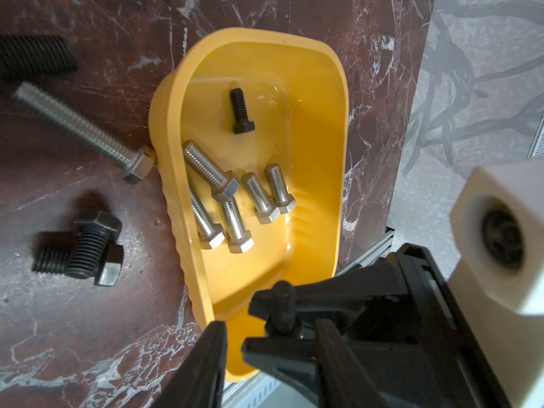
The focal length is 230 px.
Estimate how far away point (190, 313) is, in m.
0.219
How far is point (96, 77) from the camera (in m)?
0.131
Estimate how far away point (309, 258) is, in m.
0.281
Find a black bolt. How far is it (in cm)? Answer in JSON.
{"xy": [243, 125], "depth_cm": 18.7}
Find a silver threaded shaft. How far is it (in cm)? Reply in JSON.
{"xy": [34, 97], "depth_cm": 10.8}
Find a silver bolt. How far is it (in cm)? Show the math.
Pixel: (286, 201)
Edges: (270, 163), (290, 211)
Size in pixels = sqrt((290 - 270)^2 + (211 - 163)^2) = 52 px
True size ≈ 5.2 cm
Depth = focal length * true size / size in pixels = 230 * 5.2 / 52 = 23.0 cm
